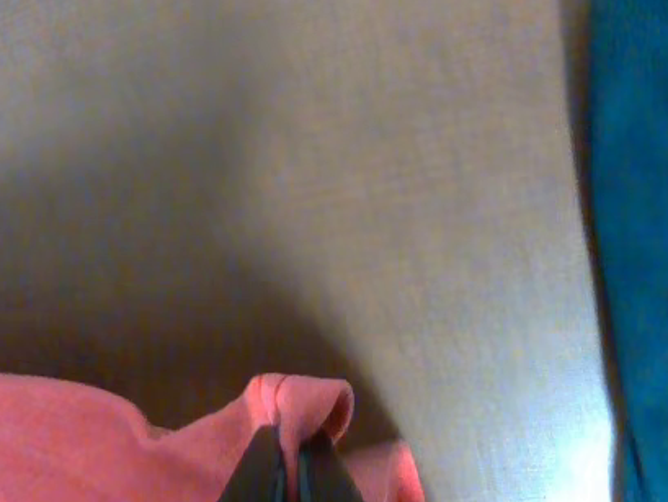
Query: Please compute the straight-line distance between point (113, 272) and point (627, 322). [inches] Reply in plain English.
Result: Estimated: 7.2in.
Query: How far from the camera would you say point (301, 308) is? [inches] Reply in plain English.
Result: 7.6in.
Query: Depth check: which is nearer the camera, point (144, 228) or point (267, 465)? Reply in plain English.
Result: That's point (267, 465).
